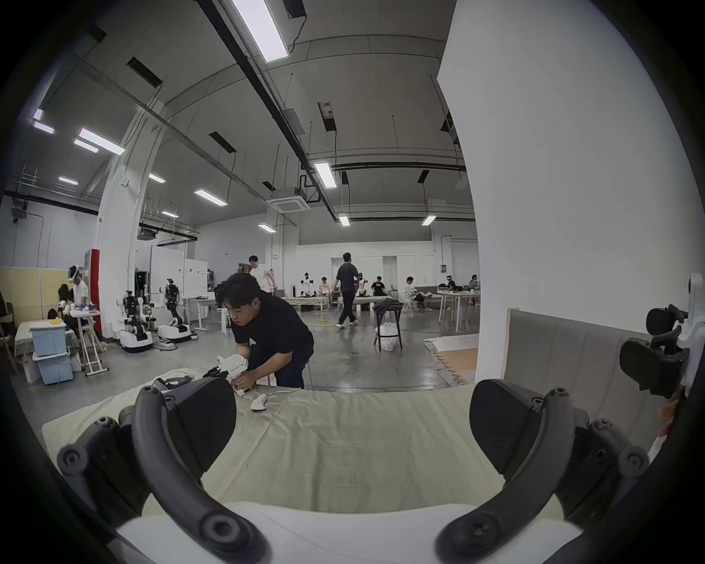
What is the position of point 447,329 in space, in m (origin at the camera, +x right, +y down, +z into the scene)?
(2.093, 1.028, 4.242)

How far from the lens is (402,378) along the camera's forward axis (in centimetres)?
211.4

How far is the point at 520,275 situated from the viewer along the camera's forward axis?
34.61 inches

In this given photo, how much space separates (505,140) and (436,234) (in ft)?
24.518

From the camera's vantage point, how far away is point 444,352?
8.798 ft

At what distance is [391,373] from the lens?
7.500 ft

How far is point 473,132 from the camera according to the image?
3.626 feet

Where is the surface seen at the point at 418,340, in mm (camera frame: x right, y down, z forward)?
(1168, 1047, 3544)

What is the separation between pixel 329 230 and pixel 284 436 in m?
8.181

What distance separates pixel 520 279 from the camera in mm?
880

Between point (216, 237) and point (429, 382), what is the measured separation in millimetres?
9927

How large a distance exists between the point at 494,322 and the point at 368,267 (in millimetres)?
6844

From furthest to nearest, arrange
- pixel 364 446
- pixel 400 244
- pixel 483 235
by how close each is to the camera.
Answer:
pixel 400 244 → pixel 483 235 → pixel 364 446

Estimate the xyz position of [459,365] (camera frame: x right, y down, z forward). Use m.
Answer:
(1.255, 0.981, 2.133)

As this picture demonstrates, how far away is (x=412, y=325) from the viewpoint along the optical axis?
15.848 ft

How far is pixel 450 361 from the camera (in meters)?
2.310

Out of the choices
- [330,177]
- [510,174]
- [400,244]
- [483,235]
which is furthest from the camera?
[400,244]

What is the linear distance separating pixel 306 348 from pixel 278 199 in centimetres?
507.0

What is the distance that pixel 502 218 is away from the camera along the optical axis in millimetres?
1002

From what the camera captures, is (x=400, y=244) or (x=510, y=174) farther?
(x=400, y=244)

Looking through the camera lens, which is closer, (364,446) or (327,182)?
(364,446)

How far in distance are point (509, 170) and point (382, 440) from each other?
4.671 feet
